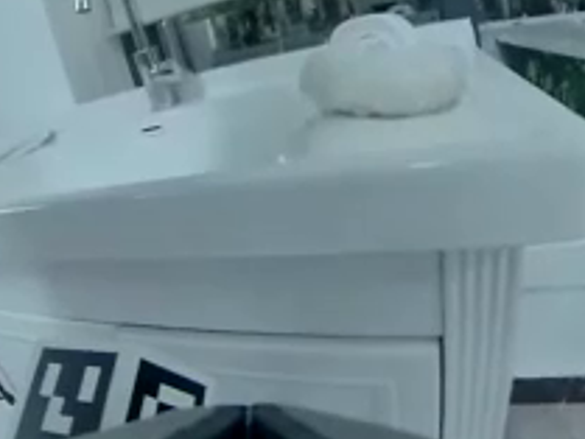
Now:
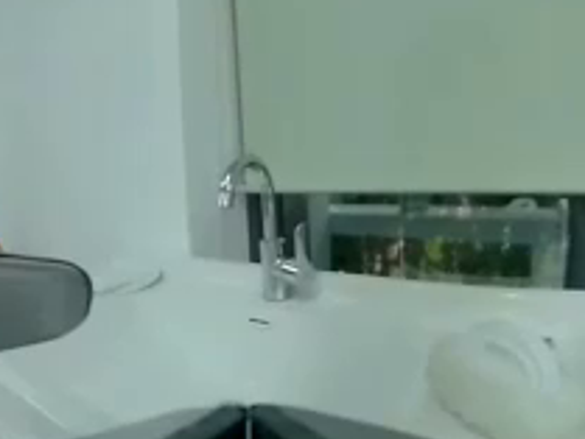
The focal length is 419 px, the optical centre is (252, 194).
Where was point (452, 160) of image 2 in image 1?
out of view
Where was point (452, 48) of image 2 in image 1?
out of view
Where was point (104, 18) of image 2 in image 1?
out of view
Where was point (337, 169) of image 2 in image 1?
out of view
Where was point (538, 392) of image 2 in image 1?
[403, 55]
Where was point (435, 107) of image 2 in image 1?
out of view
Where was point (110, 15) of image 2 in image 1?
out of view
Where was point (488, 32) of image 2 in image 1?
out of view
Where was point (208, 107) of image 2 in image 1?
out of view
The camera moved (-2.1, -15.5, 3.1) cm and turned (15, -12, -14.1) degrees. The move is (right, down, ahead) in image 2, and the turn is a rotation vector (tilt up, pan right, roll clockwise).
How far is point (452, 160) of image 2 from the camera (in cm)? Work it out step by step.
Same point in image 1: out of view, so can't triangulate
Depth by eye ≈ 72.6 cm
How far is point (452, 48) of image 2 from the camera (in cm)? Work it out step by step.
Same point in image 1: out of view, so can't triangulate
Depth by eye ≈ 70.2 cm
